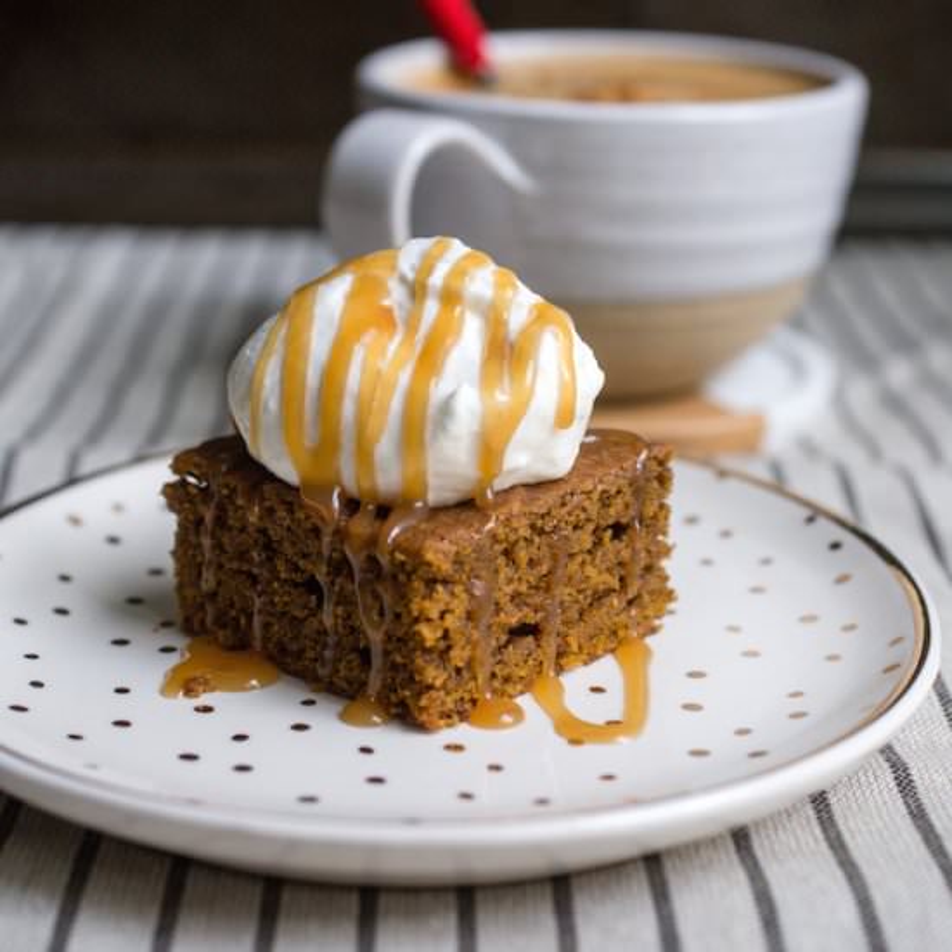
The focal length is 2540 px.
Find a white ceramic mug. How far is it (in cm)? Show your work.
Pixel: (613, 192)
Endpoints: (333, 156), (836, 224)
Span in pixels = sqrt((836 - 333)^2 + (224 - 156)^2) = 508 px
True span ≈ 10.8 cm
Distance from the camera = focal length * true span / span in pixels = 2540 * 10.8 / 508 = 54.0 cm
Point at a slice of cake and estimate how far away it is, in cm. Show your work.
Pixel: (421, 495)
Endpoints: (179, 454), (663, 572)
Span in pixels = sqrt((663 - 179)^2 + (572 - 454)^2) = 498 px
True span ≈ 8.1 cm
Distance from the camera = focal length * true span / span in pixels = 2540 * 8.1 / 498 = 41.3 cm
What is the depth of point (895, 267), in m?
0.720
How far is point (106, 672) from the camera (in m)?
0.417
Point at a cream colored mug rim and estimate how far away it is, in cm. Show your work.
Pixel: (613, 40)
Endpoints: (357, 71), (866, 82)
Span in pixels = sqrt((866 - 357)^2 + (82 - 71)^2) = 509 px
True span ≈ 11.6 cm
Distance from the camera = focal length * true span / span in pixels = 2540 * 11.6 / 509 = 57.9 cm
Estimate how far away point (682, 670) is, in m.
0.425
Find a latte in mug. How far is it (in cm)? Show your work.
Pixel: (625, 78)
Endpoints: (407, 78), (823, 82)
Span in pixels = sqrt((823 - 407)^2 + (82 - 78)^2) = 416 px
True span ≈ 9.7 cm
Distance from the camera = focal length * true span / span in pixels = 2540 * 9.7 / 416 = 59.2 cm
